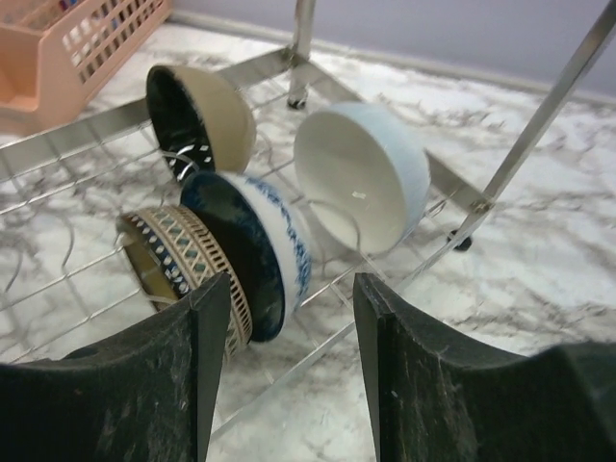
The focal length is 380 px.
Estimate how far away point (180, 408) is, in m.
0.089
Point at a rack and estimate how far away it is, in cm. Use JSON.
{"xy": [69, 177], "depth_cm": 38.4}
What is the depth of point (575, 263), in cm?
37.8
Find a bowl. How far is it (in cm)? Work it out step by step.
Position in the image: (362, 168)
Opposite edges: (331, 106), (399, 241)
Apparent size = √((399 - 331)² + (241 - 106)²) = 151 px
True size ≈ 10.4 cm
Depth = focal length × true size / apparent size = 380 × 10.4 / 151 = 26.2 cm
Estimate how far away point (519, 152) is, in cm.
27.5
